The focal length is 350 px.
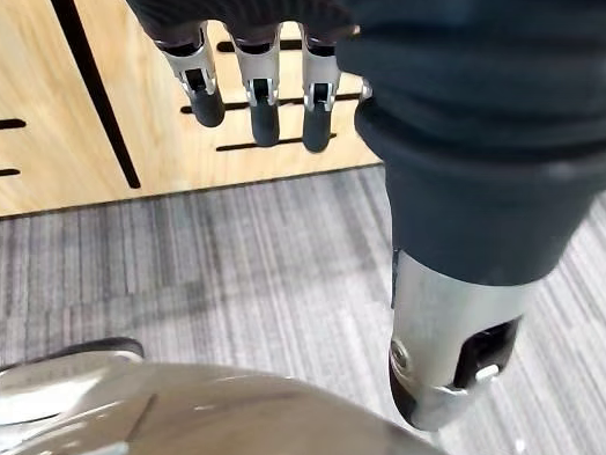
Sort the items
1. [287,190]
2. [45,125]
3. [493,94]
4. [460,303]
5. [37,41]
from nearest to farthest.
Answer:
[493,94] < [460,303] < [37,41] < [45,125] < [287,190]

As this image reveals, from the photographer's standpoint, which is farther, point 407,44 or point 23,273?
point 23,273

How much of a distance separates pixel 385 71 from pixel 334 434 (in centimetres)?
17.5

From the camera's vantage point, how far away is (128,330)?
0.576 metres

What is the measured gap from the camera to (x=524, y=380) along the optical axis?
666 mm

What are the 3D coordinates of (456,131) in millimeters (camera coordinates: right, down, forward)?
(27, -17, 61)

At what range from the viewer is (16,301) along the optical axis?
54.3cm

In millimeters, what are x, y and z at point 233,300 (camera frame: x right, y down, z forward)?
(-129, 133, 638)

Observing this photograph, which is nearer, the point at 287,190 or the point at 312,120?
the point at 312,120

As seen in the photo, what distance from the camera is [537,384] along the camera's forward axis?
67.0cm

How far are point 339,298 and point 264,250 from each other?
0.576 feet

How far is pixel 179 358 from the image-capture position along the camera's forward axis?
0.581 metres

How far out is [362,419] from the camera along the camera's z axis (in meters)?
0.195

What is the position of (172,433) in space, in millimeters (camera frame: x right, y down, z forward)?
(-66, 104, 178)

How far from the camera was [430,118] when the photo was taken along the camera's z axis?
0.062 m

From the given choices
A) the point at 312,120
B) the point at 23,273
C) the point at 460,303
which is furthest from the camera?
the point at 23,273

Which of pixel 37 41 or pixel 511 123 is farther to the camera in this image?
pixel 37 41

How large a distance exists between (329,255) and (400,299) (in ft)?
2.013

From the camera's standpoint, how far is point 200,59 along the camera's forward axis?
0.126 metres

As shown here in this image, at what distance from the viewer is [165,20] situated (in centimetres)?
8.4

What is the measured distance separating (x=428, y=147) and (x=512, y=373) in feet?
2.512

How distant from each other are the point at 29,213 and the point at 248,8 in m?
0.693

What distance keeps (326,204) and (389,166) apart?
0.689 m
